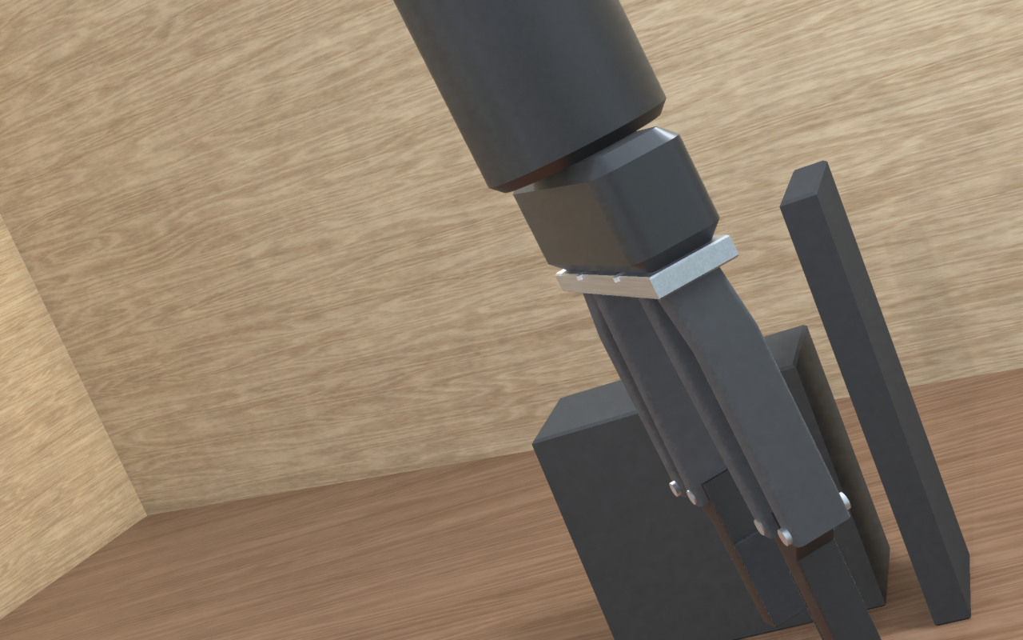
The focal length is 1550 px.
From where this photo was taken, how far away is pixel <631, 19> in cm? Return JSON.
=> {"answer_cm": 290}
Judging by depth only, is pixel <220, 436> nearer to the viewer than pixel <752, 26>? Return JSON.
=> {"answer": false}
Has pixel <630, 2> got more than 200 centimetres of space between it and the camera? Return JSON.
=> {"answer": true}
Distance from pixel <374, 450> to pixel <631, 19> in cm? Return JSON.
=> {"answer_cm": 131}
For the log: distance between pixel <811, 448> and pixel <630, 2> in cm? Return JSON.
=> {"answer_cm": 259}
Give me the range from the camera to pixel <374, 450>. Report lengths in cm. Return JSON.
=> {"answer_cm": 371}
Estimate the real-world distance between pixel <752, 26> and pixel <220, 436>. Report lengths in cm. Return JSON.
=> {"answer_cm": 187}
Report the depth value at pixel <811, 448>. Report lengths in cm. Return JSON.
=> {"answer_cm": 38}
